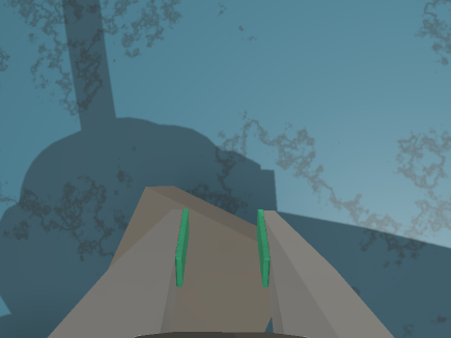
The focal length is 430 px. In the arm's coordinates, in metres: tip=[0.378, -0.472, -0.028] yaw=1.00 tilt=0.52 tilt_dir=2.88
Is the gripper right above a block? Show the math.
Block: pixel (210, 263)
Going straight down, the gripper lands at: (245, 209)
Error right in the picture ≈ -0.010 m
Error up in the picture ≈ -0.022 m
Picture right, in the arm's axes = (cos(yaw), sin(yaw)) = (cos(1.00), sin(1.00)) = (0.540, 0.841)
Picture up, in the arm's axes = (-sin(yaw), cos(yaw)) = (-0.841, 0.540)
Move = error right * picture right + error up * picture up = -0.010 * (0.540, 0.841) + (-0.022) * (-0.841, 0.540) = (0.013, -0.020) m
Target = tip + move = (0.378, -0.472) + (0.013, -0.020) = (0.391, -0.492) m
Distance to move = sqrt(0.013^2 + (-0.020)^2) = 0.024 m
Lined up (within 0.02 m)? 0.024 >= 0.02, so no
